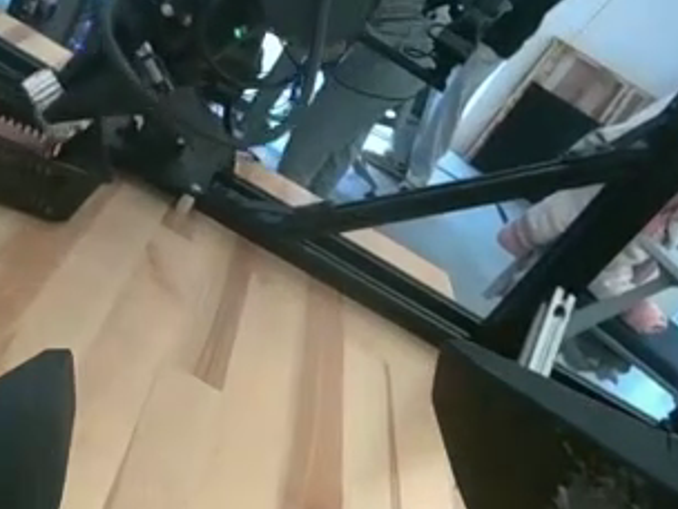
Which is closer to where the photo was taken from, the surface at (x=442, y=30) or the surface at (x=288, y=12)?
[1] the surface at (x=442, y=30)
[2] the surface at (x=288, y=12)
2
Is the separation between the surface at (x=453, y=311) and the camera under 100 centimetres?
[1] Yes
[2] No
1
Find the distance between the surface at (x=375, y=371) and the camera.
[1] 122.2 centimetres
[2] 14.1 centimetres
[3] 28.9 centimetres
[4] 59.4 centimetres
4
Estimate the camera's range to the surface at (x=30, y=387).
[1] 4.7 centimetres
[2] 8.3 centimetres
2
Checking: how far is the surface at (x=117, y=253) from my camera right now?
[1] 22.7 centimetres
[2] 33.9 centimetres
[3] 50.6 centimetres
3
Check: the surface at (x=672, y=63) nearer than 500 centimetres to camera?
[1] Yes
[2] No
1
